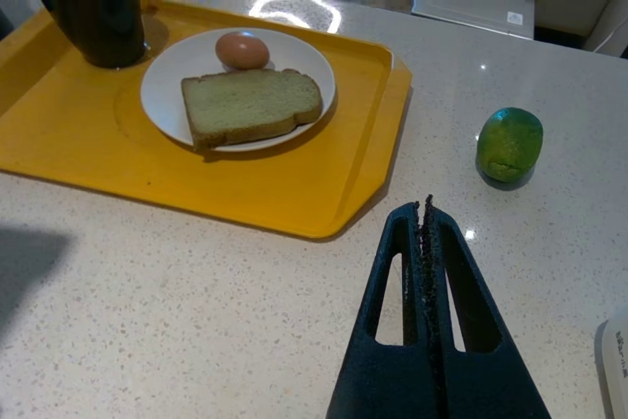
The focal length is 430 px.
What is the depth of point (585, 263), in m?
0.399
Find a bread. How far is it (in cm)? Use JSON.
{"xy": [247, 105], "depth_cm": 43.5}
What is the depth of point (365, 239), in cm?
39.2
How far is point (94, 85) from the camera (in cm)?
46.5
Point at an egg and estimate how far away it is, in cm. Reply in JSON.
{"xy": [241, 48], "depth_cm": 46.2}
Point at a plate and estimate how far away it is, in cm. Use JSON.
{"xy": [188, 58], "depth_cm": 47.9}
